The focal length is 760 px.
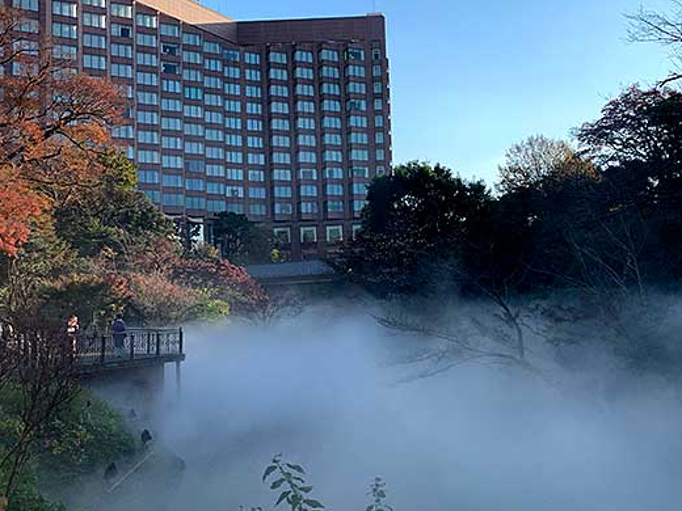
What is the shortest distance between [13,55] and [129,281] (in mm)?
9027

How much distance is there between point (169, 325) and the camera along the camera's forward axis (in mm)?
29321

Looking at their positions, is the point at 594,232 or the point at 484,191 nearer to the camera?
the point at 594,232

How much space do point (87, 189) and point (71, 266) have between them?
3740 millimetres

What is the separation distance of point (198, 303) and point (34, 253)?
674cm

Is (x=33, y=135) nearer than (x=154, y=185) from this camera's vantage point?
Yes

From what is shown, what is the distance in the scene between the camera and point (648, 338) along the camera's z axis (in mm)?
18320

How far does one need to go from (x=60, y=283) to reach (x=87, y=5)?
166 ft

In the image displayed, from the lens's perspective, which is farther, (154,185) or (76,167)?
(154,185)

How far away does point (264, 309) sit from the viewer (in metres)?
36.7

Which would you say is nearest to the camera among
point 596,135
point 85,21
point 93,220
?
point 596,135

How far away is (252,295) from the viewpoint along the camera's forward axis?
35.7m

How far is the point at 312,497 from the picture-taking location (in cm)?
1541

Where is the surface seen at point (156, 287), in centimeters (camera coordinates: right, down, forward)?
(-705, 123, 2949)

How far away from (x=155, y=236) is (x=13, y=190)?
1420cm

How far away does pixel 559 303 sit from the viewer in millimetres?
22426

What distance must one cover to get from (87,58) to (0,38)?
4616 centimetres

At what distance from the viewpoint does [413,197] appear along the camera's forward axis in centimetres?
4099

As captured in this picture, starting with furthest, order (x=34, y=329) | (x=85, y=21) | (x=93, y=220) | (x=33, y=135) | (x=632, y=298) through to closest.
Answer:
1. (x=85, y=21)
2. (x=93, y=220)
3. (x=33, y=135)
4. (x=632, y=298)
5. (x=34, y=329)

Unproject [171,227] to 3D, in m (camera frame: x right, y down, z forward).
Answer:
(-9.45, -1.57, 42.83)

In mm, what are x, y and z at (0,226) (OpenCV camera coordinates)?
(-9929, -863, 22663)

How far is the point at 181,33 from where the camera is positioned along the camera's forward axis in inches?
3057

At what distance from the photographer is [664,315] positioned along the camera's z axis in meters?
18.6
